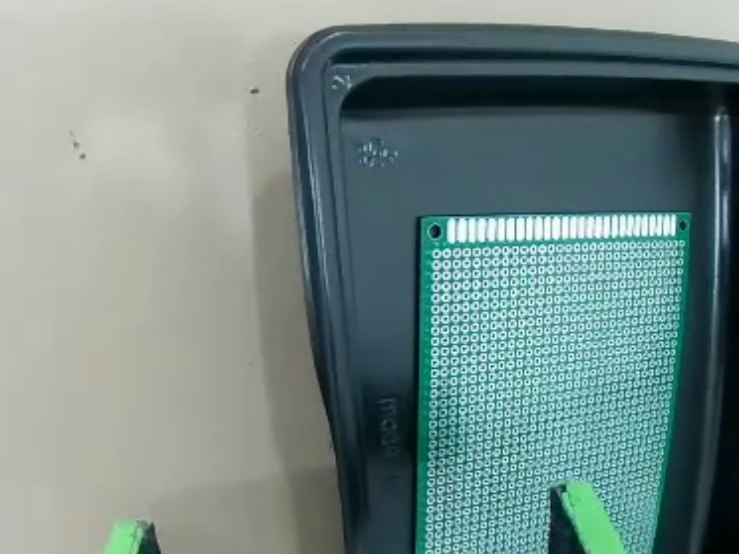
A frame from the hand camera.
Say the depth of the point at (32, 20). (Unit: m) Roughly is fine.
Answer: 0.12 metres.
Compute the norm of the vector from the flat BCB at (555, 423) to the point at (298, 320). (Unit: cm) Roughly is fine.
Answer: 7 centimetres.
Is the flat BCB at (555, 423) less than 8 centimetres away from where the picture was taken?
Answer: No.
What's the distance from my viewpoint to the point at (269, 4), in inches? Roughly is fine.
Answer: 5 inches.
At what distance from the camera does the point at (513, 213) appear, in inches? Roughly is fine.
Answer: 6 inches.
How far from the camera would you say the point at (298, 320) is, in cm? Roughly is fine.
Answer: 15 centimetres.
